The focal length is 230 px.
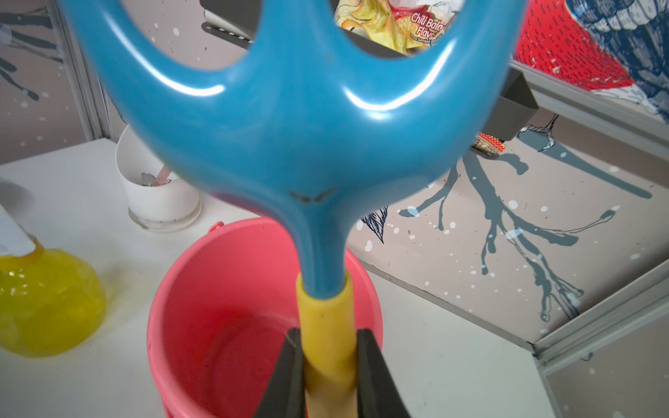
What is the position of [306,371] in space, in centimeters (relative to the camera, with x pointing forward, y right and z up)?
(7.7, -1.0, -5.1)

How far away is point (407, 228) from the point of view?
542 mm

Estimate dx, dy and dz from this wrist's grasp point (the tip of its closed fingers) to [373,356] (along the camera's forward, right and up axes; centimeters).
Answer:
(-1.9, 1.1, 0.5)

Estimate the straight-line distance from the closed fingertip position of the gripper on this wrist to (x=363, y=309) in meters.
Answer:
0.182

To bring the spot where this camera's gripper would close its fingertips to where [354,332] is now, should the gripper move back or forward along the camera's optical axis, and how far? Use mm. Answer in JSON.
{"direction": "back", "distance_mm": 20}

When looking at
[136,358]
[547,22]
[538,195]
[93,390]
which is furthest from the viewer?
[538,195]

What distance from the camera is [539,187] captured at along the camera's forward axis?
430mm

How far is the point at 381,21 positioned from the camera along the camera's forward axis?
24.2cm

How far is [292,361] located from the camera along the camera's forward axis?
0.243 feet

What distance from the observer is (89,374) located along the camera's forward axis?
27.5 cm

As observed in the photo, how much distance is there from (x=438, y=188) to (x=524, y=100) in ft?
0.771

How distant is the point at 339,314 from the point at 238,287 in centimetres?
27.9

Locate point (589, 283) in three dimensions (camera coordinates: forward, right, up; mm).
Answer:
(485, 527, -149)

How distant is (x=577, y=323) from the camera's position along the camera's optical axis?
497 millimetres

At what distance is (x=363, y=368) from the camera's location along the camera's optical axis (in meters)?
0.074

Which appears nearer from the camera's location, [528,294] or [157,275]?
[157,275]

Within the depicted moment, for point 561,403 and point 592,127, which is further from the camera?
point 561,403

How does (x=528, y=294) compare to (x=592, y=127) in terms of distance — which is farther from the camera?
(x=528, y=294)

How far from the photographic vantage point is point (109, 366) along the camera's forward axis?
28.6 centimetres

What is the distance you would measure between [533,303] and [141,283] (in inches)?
30.71

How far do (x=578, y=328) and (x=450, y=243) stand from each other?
30.4 cm

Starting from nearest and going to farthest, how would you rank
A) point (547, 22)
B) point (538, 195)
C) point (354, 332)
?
point (354, 332) → point (547, 22) → point (538, 195)

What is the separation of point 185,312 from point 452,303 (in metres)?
0.576

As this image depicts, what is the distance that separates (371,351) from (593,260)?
631 mm

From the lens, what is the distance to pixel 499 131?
0.247 m

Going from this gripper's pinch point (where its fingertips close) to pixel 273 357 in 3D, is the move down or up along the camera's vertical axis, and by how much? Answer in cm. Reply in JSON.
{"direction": "down", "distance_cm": 15.5}

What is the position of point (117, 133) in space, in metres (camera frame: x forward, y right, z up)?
(0.620, -0.579, 0.180)
